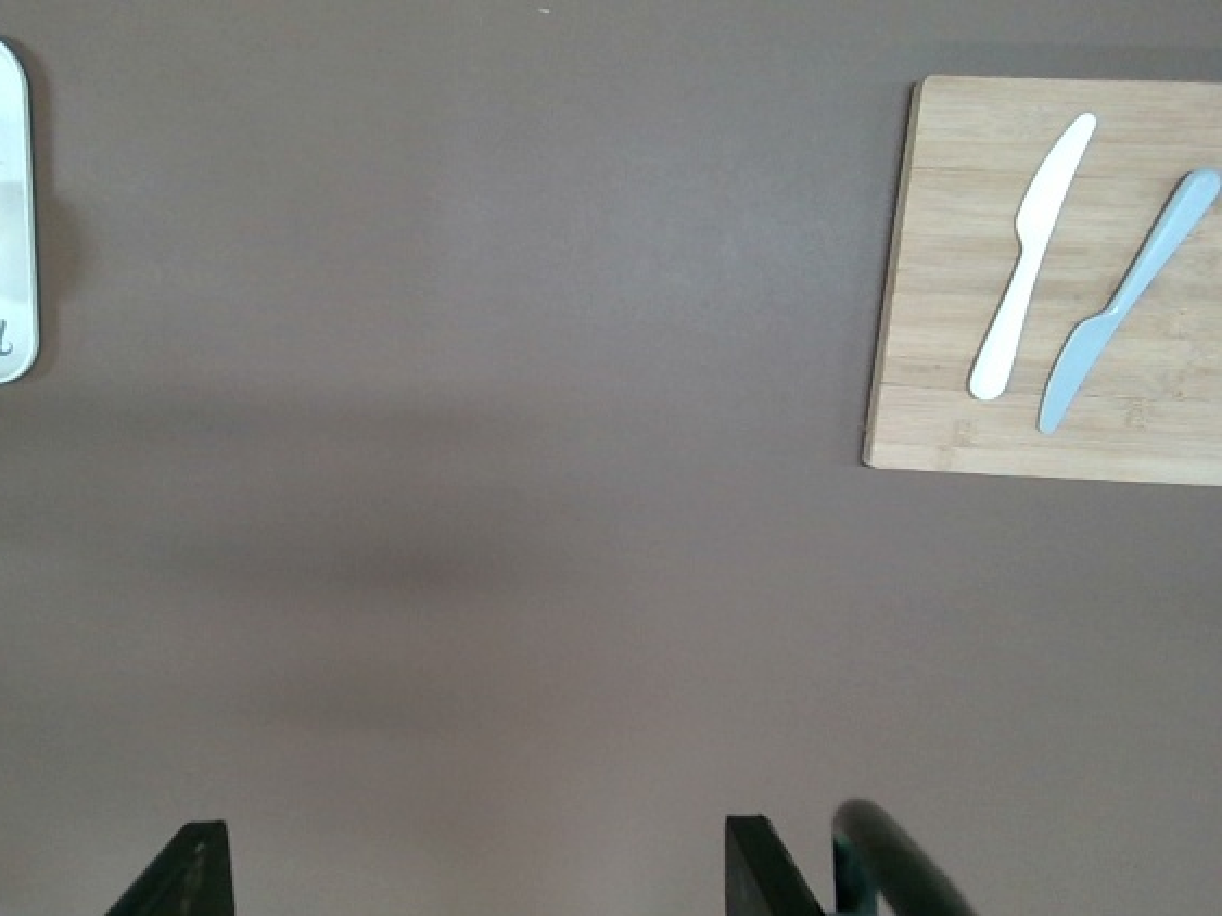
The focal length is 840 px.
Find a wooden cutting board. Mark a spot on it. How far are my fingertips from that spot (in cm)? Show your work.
Where the fingertips would meet: at (476, 830), depth ≈ 16.4 cm
Wooden cutting board: at (1142, 422), depth ≈ 54.0 cm
Forward = object depth - fingertip depth = 54.0 - 16.4 = 37.6 cm
Right of the fingertips ≈ 40.7 cm
Down from the fingertips ≈ -12.6 cm
Total distance = √(forward² + right² + down²) = √(37.6² + 40.7² + (-12.6)²) = 56.8 cm
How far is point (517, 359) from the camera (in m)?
0.56
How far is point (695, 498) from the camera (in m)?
0.58
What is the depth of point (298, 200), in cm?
54.1
